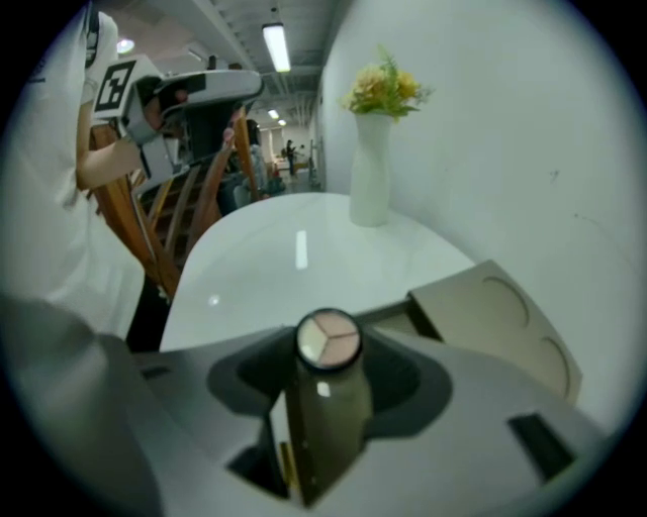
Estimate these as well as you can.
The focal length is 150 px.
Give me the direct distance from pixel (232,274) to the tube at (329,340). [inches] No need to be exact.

8 in

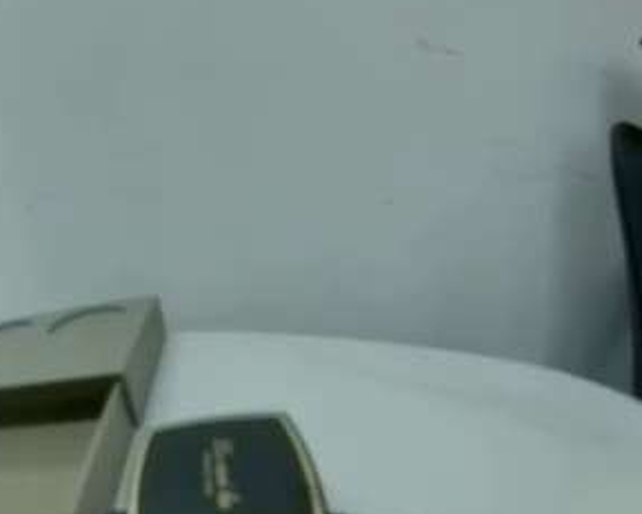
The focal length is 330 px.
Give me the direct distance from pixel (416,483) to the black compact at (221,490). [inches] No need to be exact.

5 in

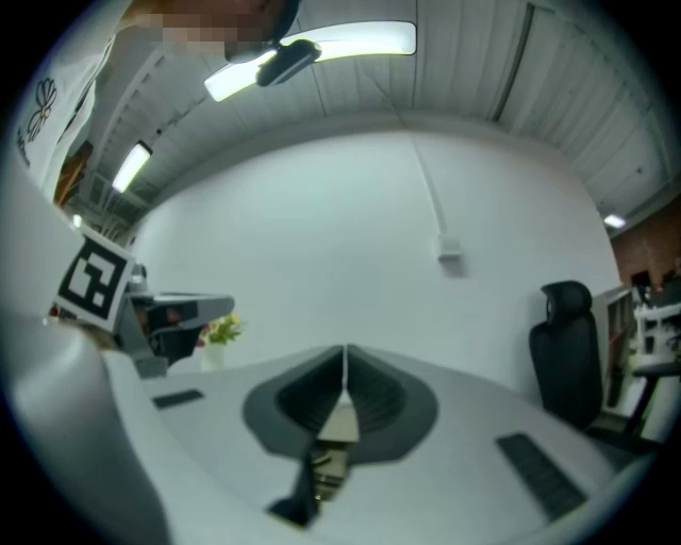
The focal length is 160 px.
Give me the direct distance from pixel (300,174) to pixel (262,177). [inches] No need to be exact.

11 in

